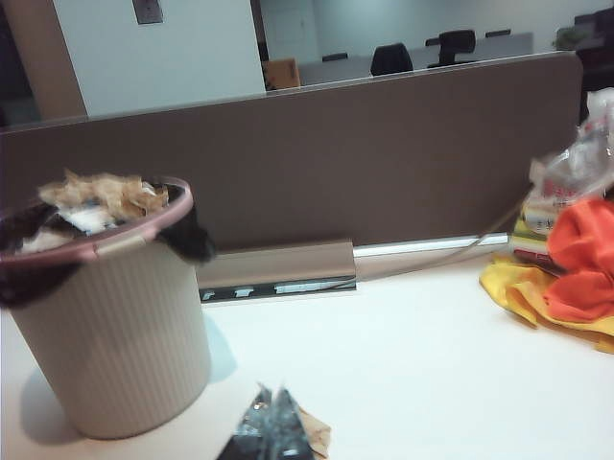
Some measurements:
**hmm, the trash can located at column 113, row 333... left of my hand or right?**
left

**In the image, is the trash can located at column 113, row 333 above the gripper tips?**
yes

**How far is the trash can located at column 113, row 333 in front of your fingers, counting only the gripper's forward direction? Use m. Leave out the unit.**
0.279

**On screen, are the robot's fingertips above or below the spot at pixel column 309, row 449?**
above

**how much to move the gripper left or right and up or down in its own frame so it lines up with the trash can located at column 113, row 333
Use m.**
0.212 to the left, 0.263 down

